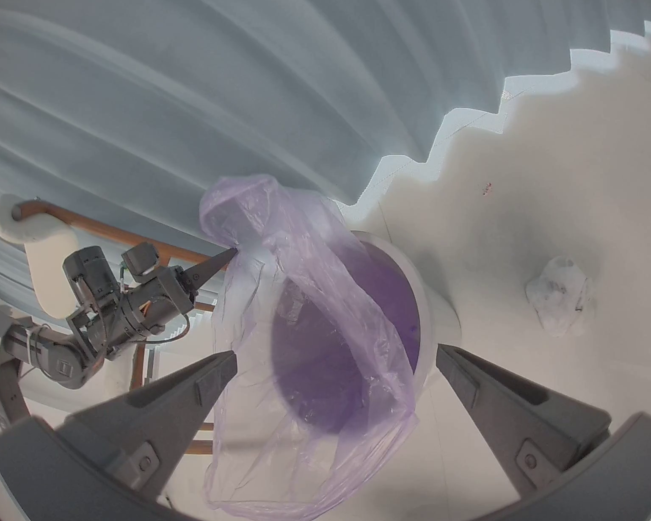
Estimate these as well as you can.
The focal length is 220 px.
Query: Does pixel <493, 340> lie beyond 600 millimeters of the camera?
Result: No
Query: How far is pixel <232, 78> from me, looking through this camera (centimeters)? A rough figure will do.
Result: ~29 centimeters
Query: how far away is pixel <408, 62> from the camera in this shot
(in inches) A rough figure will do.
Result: ~13 inches
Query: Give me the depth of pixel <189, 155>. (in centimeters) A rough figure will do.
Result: ~41 centimeters
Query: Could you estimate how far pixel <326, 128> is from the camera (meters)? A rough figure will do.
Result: ~0.43 meters
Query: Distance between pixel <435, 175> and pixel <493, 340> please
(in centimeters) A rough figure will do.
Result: ~37 centimeters
